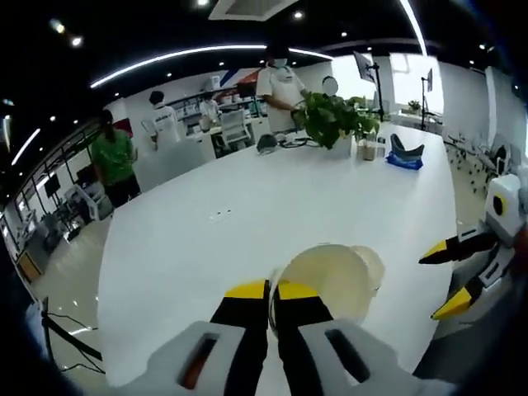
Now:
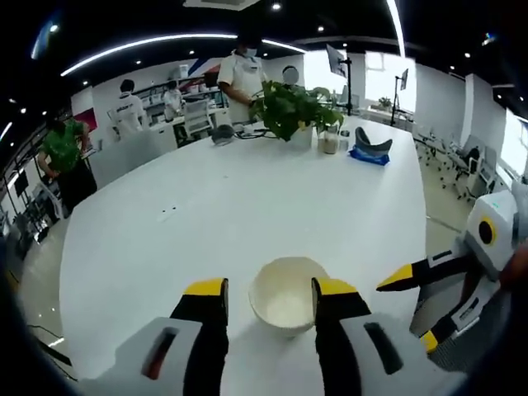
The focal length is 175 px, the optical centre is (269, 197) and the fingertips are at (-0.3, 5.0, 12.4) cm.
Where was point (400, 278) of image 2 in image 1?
[437, 250]
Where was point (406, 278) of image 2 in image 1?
[442, 250]
